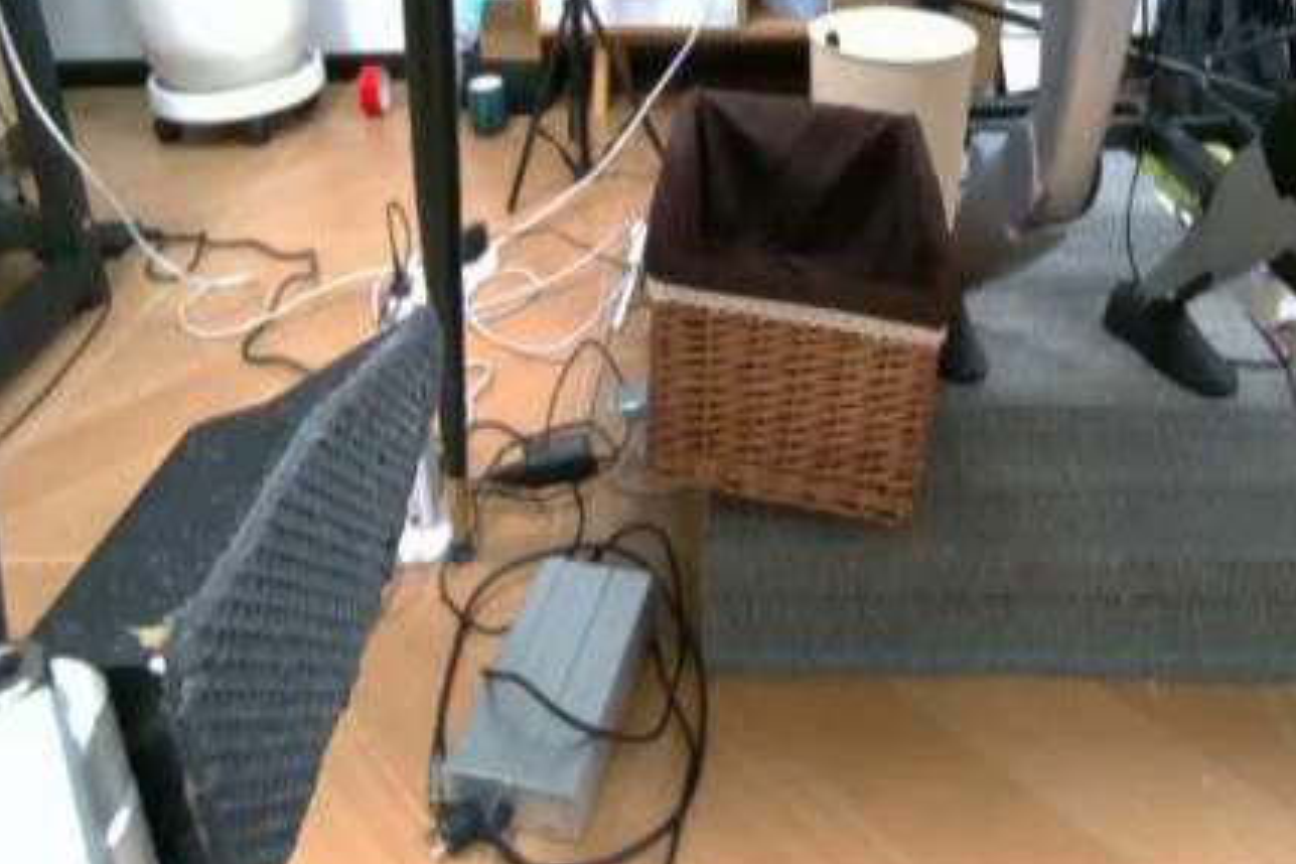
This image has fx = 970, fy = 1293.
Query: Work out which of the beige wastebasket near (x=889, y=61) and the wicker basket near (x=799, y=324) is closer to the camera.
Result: the wicker basket
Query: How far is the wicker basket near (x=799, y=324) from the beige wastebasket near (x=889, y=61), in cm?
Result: 44.9cm
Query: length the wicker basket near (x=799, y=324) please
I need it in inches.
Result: 11.5in
